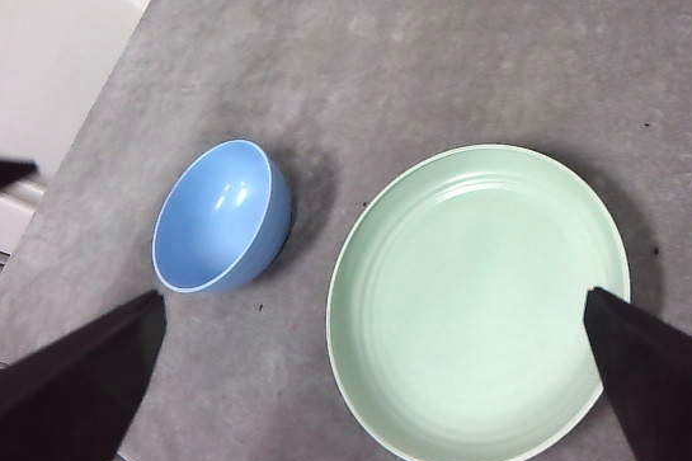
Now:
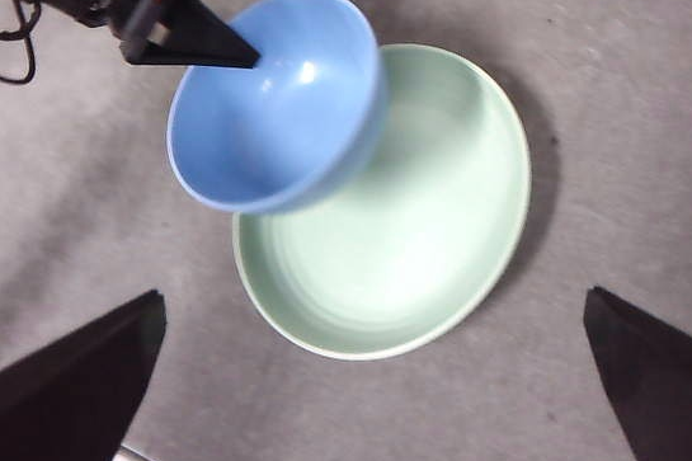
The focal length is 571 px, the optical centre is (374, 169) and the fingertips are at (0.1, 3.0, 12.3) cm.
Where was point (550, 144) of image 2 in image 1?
[651, 254]
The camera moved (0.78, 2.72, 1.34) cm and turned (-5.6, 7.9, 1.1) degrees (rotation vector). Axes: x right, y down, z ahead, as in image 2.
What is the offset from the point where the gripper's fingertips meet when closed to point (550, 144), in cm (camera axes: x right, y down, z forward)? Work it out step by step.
In image 1: (651, 254)
Lens distortion: small
Corrected for the turn = (651, 254) rotated by (5.6, -7.9, -1.1) degrees = (558, 190)
Disparity in y = 190 - 144 = 46 px
Pixels from centre = 190 - 169 = 21 px
Depth = (focal length × move down - pixels from centre × move ahead) / disparity = (571 × 2.72 - 21 × 1.34) / 46 = (1553.12 - 28.14) / 46 = 1524.98 / 46 = 33.2 cm
Right of the camera = (x - centre x) × depth / focal length = (550 - 374) × 33.2 / 571 = 10.2 cm
Down from the camera = (y - centre y) × depth / focal length = (144 - 169) × 33.2 / 571 = -1.5 cm
From the fingertips = (right, down, depth) - fingertips = (10.2, -1.5, 33.2) - (0.1, 3.0, 12.3) = (10.1, -4.5, 20.9) cm
Between the fingers? no
